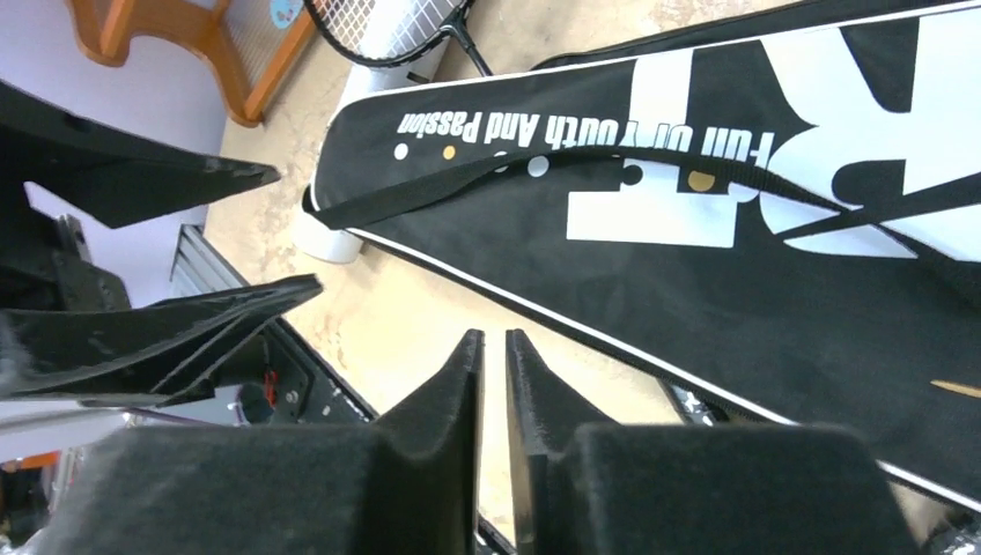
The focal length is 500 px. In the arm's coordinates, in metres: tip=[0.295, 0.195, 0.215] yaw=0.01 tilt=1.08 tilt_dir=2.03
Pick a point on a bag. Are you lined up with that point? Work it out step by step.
Bag: at (706, 201)
Spot straight below the gripper: (653, 320)
Gap right in the picture ≈ 0.024 m
Gap up in the picture ≈ 0.056 m
Picture right, in the arm's axes = (cos(yaw), sin(yaw)) = (cos(0.01), sin(0.01)) = (1.000, 0.010)
Picture up, in the arm's axes = (-sin(yaw), cos(yaw)) = (-0.010, 1.000)
Move = gap right × picture right + gap up × picture up = 0.024 × (1.000, 0.010) + 0.056 × (-0.010, 1.000) = (0.023, 0.056) m
Goal = tip + move = (0.295, 0.195) + (0.023, 0.056) = (0.318, 0.251) m
Length of the move = √(0.023² + 0.056²) = 0.061 m
Lined up (within 0.02 m)? 0.061 ≥ 0.02, so no
